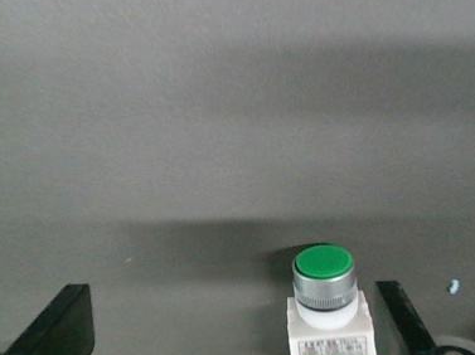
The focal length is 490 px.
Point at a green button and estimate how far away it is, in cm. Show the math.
Location: (319, 261)
Opposite edges: (295, 261), (352, 261)
Size in pixels = 352 - 295 = 57 px
Real size ~ 2.4 cm
Depth = focal length * real size / size in pixels = 490 * 2.4 / 57 = 20.6 cm
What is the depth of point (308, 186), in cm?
21.7
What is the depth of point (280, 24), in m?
0.196
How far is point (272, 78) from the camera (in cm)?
20.3
